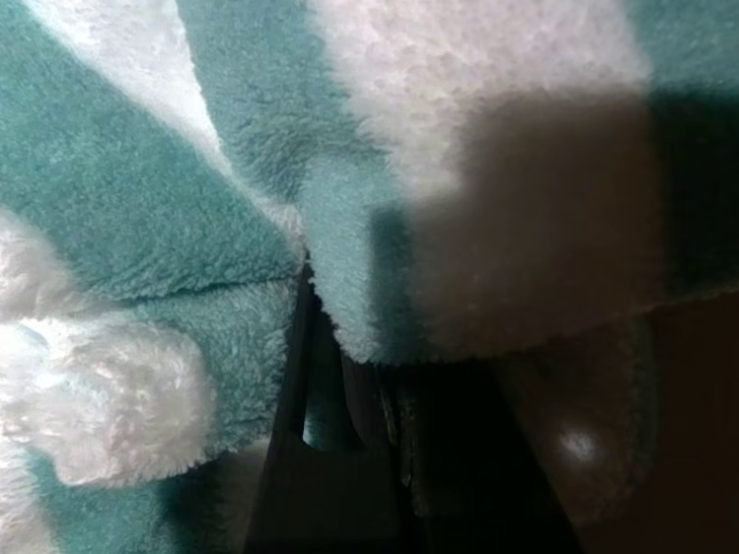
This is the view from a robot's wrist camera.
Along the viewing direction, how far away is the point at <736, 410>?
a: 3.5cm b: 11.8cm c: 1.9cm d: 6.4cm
b: 11.8cm
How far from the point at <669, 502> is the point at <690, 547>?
1.0cm
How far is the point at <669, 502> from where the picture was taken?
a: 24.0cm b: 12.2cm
b: 12.2cm
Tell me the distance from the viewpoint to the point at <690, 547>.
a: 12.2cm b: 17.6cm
a: 12.2cm
